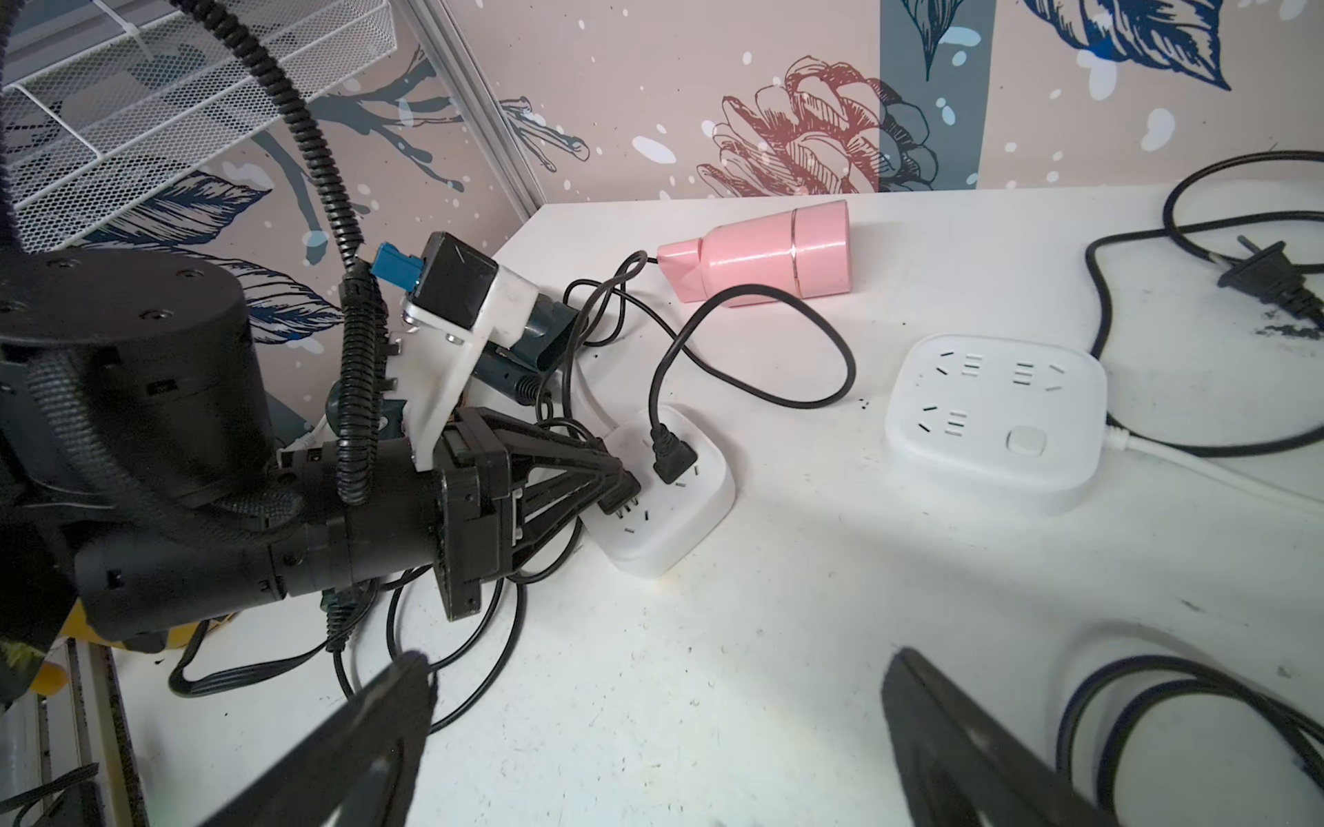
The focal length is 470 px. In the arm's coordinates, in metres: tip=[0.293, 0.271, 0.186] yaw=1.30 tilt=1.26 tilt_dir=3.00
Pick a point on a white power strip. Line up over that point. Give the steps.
White power strip: pixel (1000, 406)
Spot straight below the gripper: (792, 796)
Gap right in the picture ≈ 0.148 m
Gap up in the picture ≈ 0.152 m
Picture right, in the arm's axes = (cos(yaw), sin(yaw)) = (cos(1.30), sin(1.30)) = (0.267, 0.964)
Picture up, in the arm's axes = (-sin(yaw), cos(yaw)) = (-0.964, 0.267)
Move = gap right · picture right + gap up · picture up = 0.148 · (0.267, 0.964) + 0.152 · (-0.964, 0.267) = (-0.107, 0.183) m
New position = tip + move = (0.293, 0.271) + (-0.107, 0.183) = (0.186, 0.454) m
Length of the move = √((-0.107)² + 0.183²) = 0.212 m
Lined up already (within 0.02 m)? 0.212 ≥ 0.02, so no
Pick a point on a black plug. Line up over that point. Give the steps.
Black plug: pixel (673, 452)
Spot straight below the gripper: (792, 796)
Gap right in the picture ≈ -0.038 m
Gap up in the picture ≈ 0.161 m
Picture right, in the arm's axes = (cos(yaw), sin(yaw)) = (cos(1.30), sin(1.30)) = (0.267, 0.964)
Picture up, in the arm's axes = (-sin(yaw), cos(yaw)) = (-0.964, 0.267)
Move = gap right · picture right + gap up · picture up = -0.038 · (0.267, 0.964) + 0.161 · (-0.964, 0.267) = (-0.165, 0.006) m
New position = tip + move = (0.293, 0.271) + (-0.165, 0.006) = (0.128, 0.277) m
Length of the move = √((-0.165)² + 0.006²) = 0.165 m
Lined up already (within 0.02 m)? 0.165 ≥ 0.02, so no
